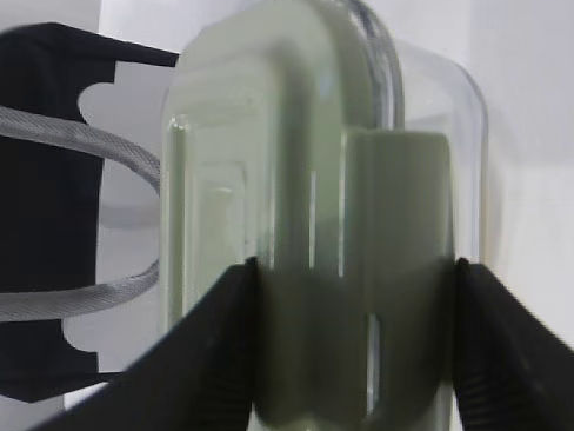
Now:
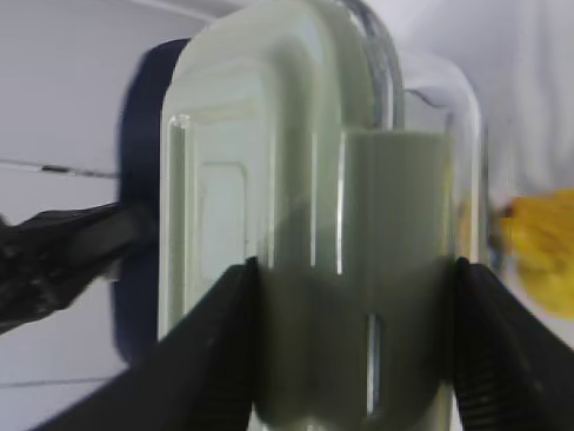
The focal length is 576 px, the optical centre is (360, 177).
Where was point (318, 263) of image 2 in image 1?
moved
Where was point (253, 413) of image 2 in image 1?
on the gripper
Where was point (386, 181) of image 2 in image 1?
moved
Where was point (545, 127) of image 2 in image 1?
hidden
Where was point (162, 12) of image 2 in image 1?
hidden
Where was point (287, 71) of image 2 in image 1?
moved
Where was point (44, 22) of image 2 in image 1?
out of view
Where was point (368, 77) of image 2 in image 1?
moved
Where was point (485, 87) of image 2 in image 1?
hidden
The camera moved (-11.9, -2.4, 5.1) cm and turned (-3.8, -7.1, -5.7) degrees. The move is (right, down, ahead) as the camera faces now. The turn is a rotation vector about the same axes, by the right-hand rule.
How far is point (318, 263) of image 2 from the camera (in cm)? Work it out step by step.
Same point in image 1: it moved, so can't triangulate
Depth by eye ≈ 10.7 cm
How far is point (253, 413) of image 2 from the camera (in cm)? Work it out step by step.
Same point in image 1: it moves with the camera, so can't triangulate
Depth by eye ≈ 11.6 cm
